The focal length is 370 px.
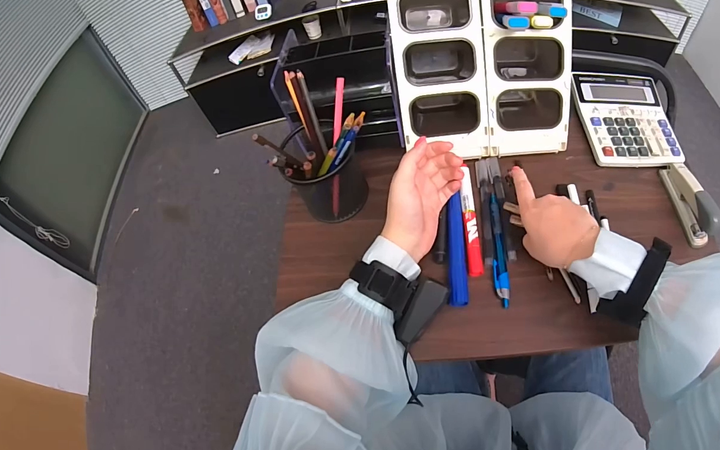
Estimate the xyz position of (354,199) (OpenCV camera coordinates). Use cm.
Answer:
(-0.8, -3.1, 45.7)

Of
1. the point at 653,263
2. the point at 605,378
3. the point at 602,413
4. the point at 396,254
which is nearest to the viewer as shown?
the point at 653,263

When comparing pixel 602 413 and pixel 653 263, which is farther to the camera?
pixel 602 413

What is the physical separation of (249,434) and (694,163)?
180.2cm

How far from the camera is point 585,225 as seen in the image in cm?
29.2

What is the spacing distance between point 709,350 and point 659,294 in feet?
0.221

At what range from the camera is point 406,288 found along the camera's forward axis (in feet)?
1.168

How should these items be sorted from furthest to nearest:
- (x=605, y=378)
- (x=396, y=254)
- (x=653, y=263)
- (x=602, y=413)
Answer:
1. (x=605, y=378)
2. (x=602, y=413)
3. (x=396, y=254)
4. (x=653, y=263)

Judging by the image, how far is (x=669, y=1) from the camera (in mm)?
870

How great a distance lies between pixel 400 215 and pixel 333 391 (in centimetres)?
18.1

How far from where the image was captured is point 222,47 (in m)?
1.374

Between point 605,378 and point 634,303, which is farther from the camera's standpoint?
point 605,378

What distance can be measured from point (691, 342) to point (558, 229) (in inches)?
6.50

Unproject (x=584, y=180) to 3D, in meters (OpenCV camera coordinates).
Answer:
(0.284, -0.063, 0.402)

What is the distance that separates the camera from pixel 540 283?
362 millimetres

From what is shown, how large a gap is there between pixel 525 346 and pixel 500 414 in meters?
0.233

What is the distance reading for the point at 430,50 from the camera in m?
0.459

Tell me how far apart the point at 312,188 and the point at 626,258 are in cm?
34.3

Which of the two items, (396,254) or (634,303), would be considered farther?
(396,254)

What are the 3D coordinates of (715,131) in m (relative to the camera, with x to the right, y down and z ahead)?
(1.644, -0.507, 1.078)

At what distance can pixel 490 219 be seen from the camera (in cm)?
40.6

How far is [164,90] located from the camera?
1.780m

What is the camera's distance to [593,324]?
328mm
